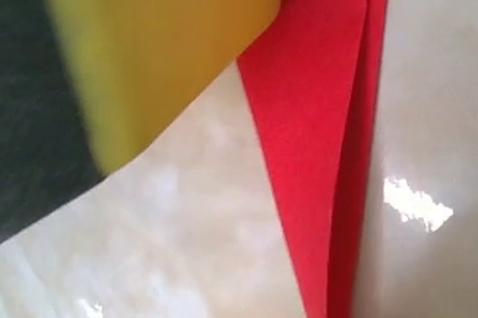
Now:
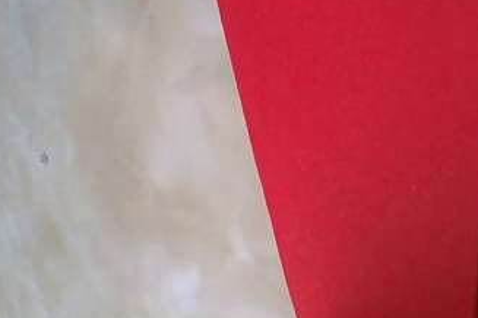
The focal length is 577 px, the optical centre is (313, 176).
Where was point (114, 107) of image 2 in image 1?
hidden
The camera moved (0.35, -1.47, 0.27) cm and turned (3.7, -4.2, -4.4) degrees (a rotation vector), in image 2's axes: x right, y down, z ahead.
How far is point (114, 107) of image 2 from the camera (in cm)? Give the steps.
Same point in image 1: hidden, so can't triangulate
Estimated depth ≈ 12.7 cm
